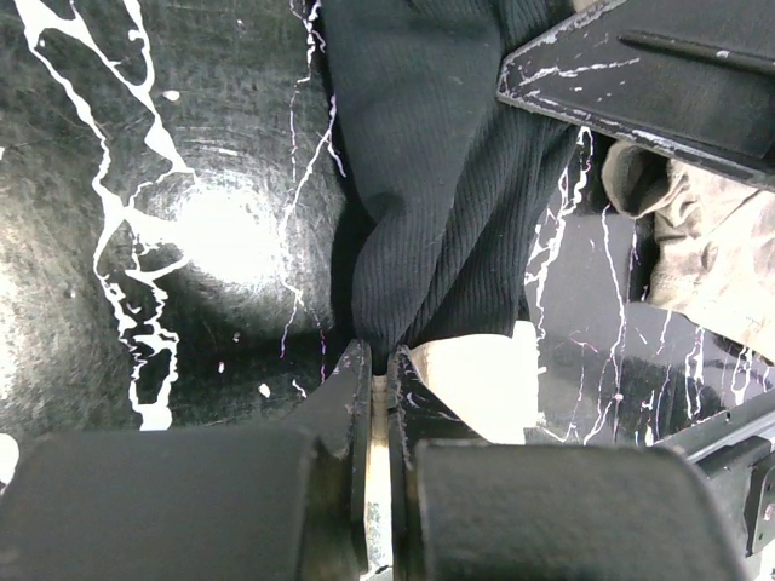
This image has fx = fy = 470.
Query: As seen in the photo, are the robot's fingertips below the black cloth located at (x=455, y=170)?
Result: Yes.
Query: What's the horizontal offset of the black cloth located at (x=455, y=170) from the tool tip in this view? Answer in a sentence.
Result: To line the gripper up with the black cloth located at (x=455, y=170), it needs to move 2.1 cm right.
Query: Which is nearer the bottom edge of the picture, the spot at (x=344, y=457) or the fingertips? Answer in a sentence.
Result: The spot at (x=344, y=457) is nearer the bottom of the picture than the fingertips.
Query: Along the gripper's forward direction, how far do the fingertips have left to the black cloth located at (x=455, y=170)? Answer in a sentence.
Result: Along the gripper's pointing direction, the black cloth located at (x=455, y=170) lies ahead of the fingertips by 3.5 cm.
